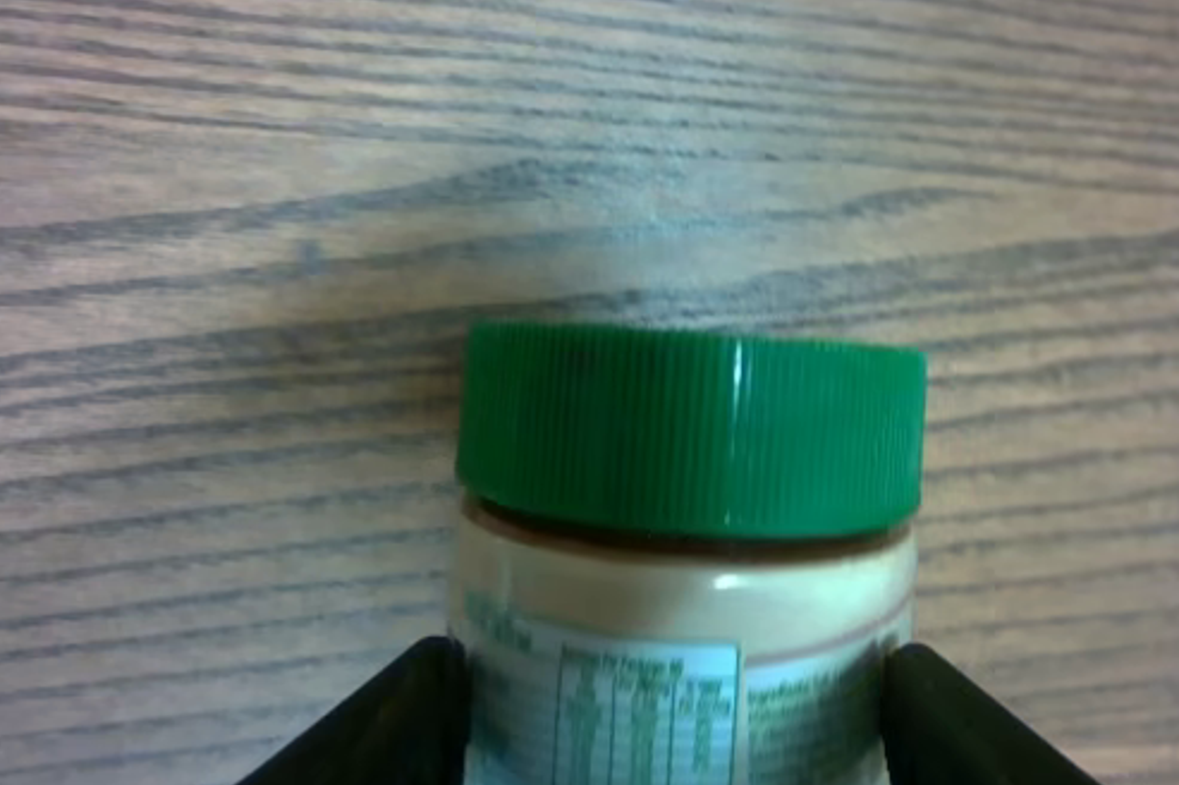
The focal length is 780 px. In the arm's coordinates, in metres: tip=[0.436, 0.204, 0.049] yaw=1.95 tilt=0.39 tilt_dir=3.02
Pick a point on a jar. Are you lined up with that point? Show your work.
Jar: pixel (692, 463)
Spot straight below the gripper: (679, 681)
Gap right in the image ≈ -0.003 m
Gap up in the image ≈ 0.031 m
Image right, in the arm's axes = (cos(yaw), sin(yaw)) = (cos(1.95), sin(1.95)) = (-0.370, 0.929)
Image up, in the arm's axes = (-sin(yaw), cos(yaw)) = (-0.929, -0.370)
Move = gap right × image right + gap up × image up = -0.003 × (-0.370, 0.929) + 0.031 × (-0.929, -0.370) = (-0.028, -0.014) m
New position = tip + move = (0.436, 0.204) + (-0.028, -0.014) = (0.408, 0.190) m
Length of the move = √((-0.028)² + (-0.014)²) = 0.031 m
Lined up (within 0.02 m)? 0.031 ≥ 0.02, so no
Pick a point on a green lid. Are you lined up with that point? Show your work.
Green lid: pixel (637, 431)
Spot straight below the gripper: (679, 681)
Gap right in the image ≈ -0.008 m
Gap up in the image ≈ 0.033 m
Image right, in the arm's axes = (cos(yaw), sin(yaw)) = (cos(1.95), sin(1.95)) = (-0.370, 0.929)
Image up, in the arm's axes = (-sin(yaw), cos(yaw)) = (-0.929, -0.370)
Move = gap right × image right + gap up × image up = -0.008 × (-0.370, 0.929) + 0.033 × (-0.929, -0.370) = (-0.028, -0.020) m
New position = tip + move = (0.436, 0.204) + (-0.028, -0.020) = (0.408, 0.184) m
Length of the move = √((-0.028)² + (-0.020)²) = 0.034 m
Lined up (within 0.02 m)? 0.034 ≥ 0.02, so no
